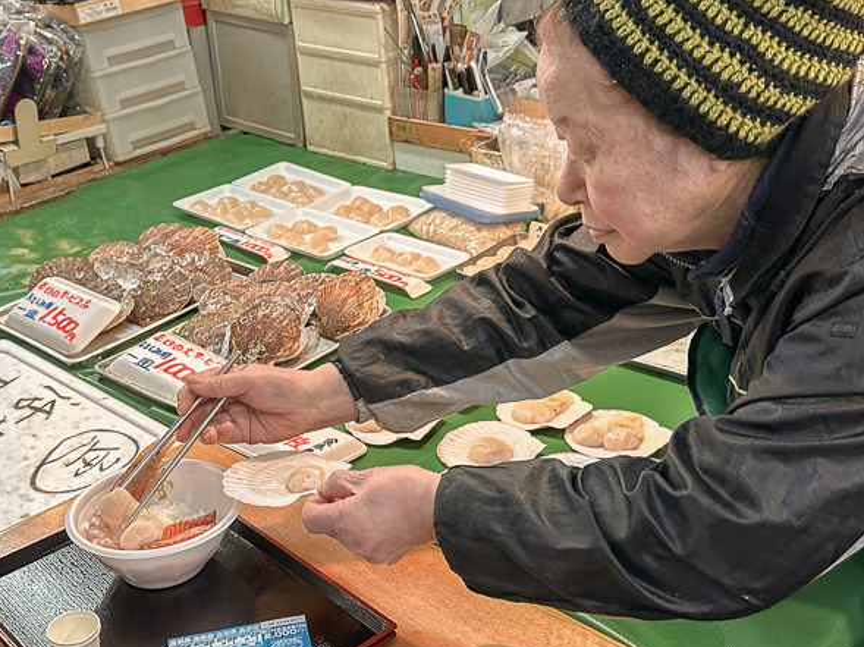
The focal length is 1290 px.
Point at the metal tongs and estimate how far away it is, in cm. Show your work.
Location: (166, 443)
Opposite edges: (118, 533), (242, 352)
Apparent span = √((242 − 118)² + (533 − 352)²) = 219 px
Real span ≈ 20.4 cm
Distance = focal length × real span ÷ apparent span = 1290 × 20.4 ÷ 219 = 120.2 cm
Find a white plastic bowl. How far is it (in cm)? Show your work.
Location: (176, 556)
Opposite edges: (91, 553), (241, 503)
Apparent span = √((241 − 91)² + (553 − 503)²) = 158 px
Real span ≈ 13.6 cm
Distance = focal length × real span ÷ apparent span = 1290 × 13.6 ÷ 158 = 111.0 cm
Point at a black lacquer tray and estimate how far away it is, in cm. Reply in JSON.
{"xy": [145, 630], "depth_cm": 108.8}
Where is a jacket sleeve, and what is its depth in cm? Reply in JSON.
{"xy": [776, 451], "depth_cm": 90.0}
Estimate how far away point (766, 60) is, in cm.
88.2
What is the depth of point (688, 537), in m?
0.912
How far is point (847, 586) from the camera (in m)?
1.164
